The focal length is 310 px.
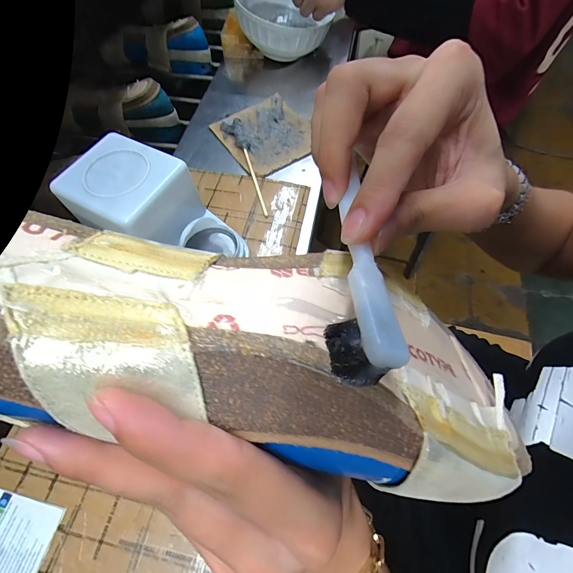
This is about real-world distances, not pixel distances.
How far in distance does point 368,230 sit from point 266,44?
58.0 cm

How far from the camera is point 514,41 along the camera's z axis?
41.5cm

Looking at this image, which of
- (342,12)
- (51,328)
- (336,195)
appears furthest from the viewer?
(342,12)

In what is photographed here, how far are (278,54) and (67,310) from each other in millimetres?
621

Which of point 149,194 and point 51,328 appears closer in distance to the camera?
point 51,328

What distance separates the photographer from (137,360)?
9.1 cm

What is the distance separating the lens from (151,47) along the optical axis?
0.610 metres

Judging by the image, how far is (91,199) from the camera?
0.973 feet

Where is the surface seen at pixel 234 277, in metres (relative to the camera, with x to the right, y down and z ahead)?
(-0.020, -0.003, 0.121)

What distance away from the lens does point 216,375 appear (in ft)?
0.321

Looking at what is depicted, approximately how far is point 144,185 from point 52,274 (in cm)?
24.1

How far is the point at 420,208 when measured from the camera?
0.425 ft

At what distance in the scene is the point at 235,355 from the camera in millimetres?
99

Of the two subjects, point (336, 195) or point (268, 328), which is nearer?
point (268, 328)

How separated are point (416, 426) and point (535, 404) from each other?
15.3cm

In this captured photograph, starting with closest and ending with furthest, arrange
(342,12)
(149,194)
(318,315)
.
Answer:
(318,315), (149,194), (342,12)

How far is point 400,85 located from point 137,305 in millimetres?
137

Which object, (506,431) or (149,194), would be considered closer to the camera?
(506,431)

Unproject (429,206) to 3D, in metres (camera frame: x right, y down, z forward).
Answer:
(0.060, -0.034, 0.130)

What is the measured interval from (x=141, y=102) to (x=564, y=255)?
1.978 ft

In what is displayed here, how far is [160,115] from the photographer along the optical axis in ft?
1.754

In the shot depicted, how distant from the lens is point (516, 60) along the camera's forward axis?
459 mm

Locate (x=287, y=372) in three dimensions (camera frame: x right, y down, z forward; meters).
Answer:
(0.000, 0.028, 0.099)
